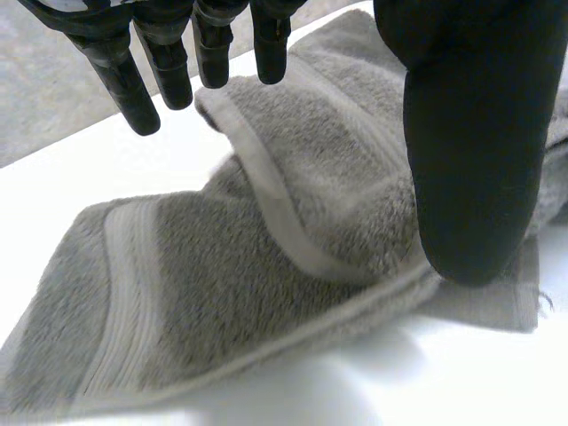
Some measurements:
Q: what depth is the spot at (59, 59) at
A: 0.586 m
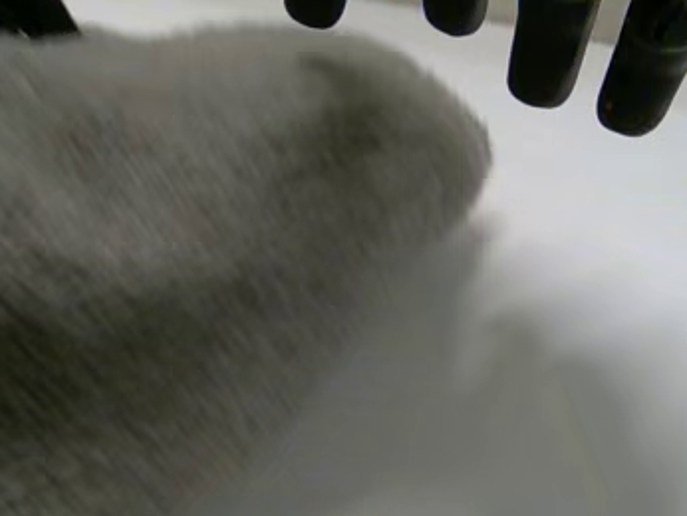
Q: what depth is the spot at (630, 499) at
A: 0.186 m
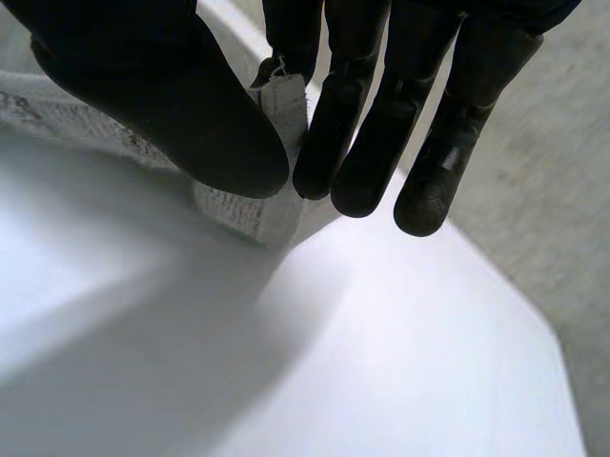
Q: what depth is the spot at (560, 76) at
A: 0.512 m
